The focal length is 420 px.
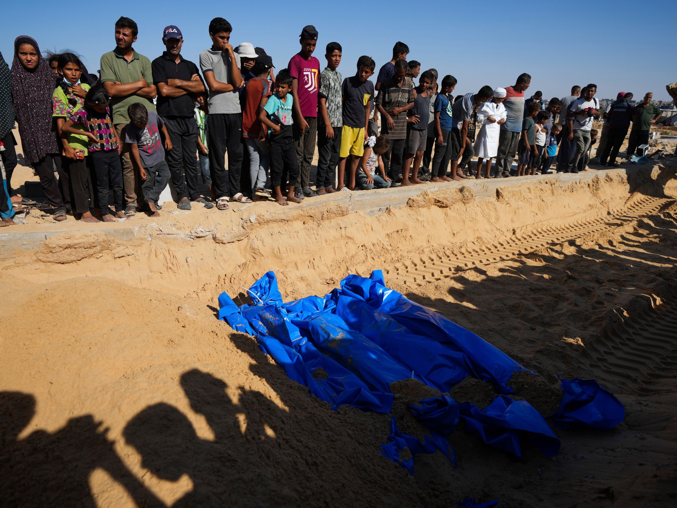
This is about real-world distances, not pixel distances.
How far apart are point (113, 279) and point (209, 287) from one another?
2.92 feet

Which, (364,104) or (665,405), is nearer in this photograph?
(665,405)

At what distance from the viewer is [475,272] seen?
4.77 meters

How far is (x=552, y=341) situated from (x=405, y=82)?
3.94 metres

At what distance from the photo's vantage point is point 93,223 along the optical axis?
13.3 feet

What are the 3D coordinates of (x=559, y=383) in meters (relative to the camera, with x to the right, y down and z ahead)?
(1.47, 0.86, 2.81)

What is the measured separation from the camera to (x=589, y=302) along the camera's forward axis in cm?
409

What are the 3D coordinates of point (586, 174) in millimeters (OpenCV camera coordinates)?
(4826, -1552, 8272)

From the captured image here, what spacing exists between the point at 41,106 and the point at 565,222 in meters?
7.38

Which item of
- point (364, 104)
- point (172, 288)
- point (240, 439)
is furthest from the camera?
point (364, 104)

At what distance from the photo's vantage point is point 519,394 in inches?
105

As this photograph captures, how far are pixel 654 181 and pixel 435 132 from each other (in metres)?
6.18

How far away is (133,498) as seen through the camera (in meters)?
1.60

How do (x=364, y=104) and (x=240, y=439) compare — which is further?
(x=364, y=104)

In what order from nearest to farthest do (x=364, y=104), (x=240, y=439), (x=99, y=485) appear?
(x=99, y=485) < (x=240, y=439) < (x=364, y=104)

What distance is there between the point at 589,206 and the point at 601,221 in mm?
600

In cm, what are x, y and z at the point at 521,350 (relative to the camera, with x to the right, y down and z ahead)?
(142, 75, 329)

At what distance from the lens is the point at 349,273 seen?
4.75 m

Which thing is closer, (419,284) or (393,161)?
(419,284)

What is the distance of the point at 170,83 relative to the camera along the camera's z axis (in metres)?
4.35

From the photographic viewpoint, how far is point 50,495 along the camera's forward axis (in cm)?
158

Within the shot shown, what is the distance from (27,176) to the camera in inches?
281

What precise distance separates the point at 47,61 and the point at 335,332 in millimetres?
4190
